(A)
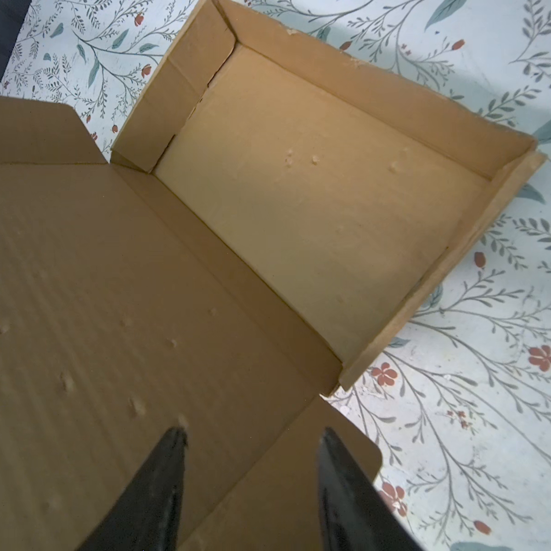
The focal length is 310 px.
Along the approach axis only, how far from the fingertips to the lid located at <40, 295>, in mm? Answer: About 80 millimeters
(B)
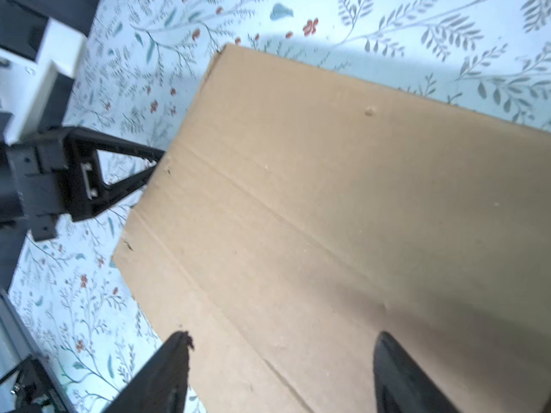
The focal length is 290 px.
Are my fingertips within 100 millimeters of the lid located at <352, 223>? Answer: Yes
